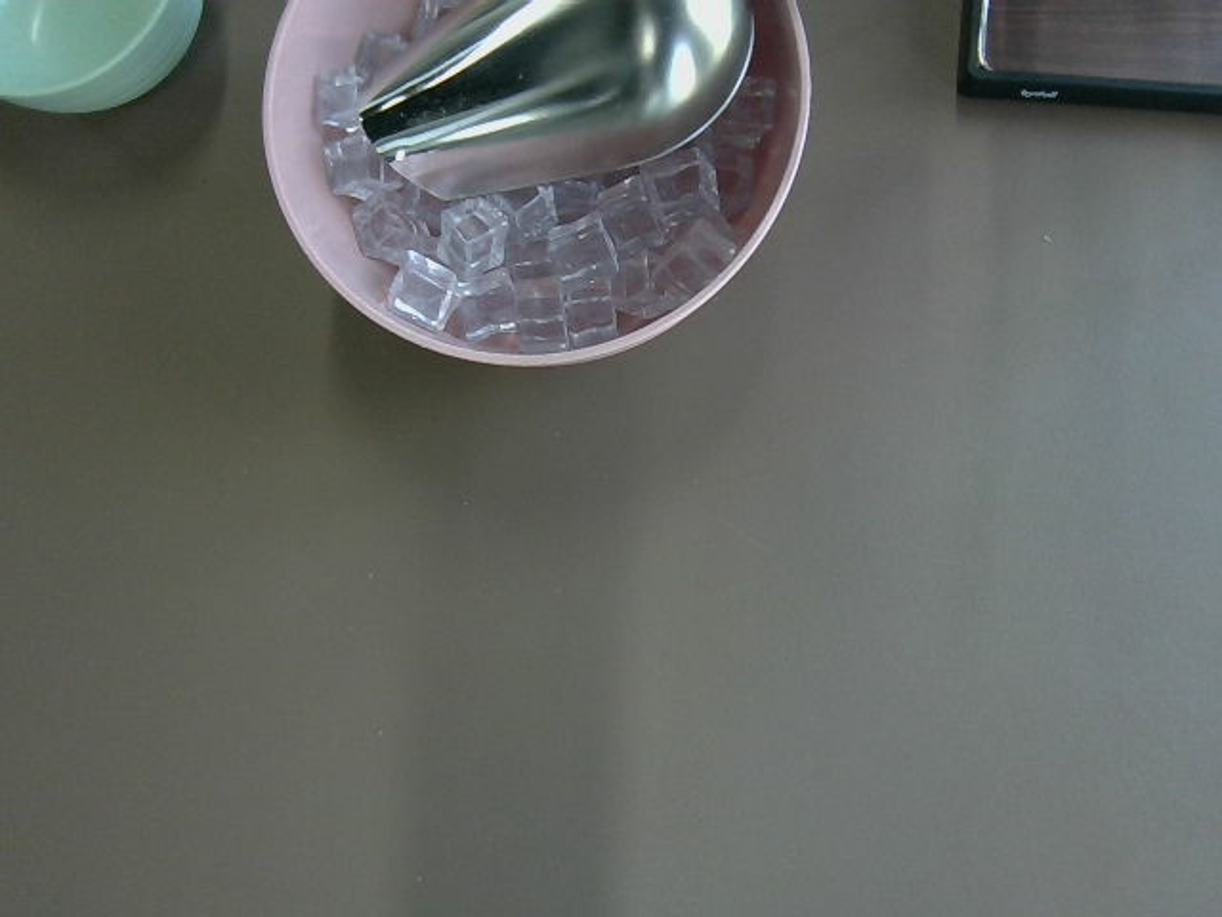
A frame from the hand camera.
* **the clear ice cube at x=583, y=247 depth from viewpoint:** 13.8 inches
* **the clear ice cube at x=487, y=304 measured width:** 1.0 inches
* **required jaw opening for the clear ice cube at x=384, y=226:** 1.0 inches
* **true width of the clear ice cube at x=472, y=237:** 1.0 inches
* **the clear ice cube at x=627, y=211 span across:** 0.8 inches
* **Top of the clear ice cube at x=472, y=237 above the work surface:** 2.4 inches
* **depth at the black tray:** 15.3 inches
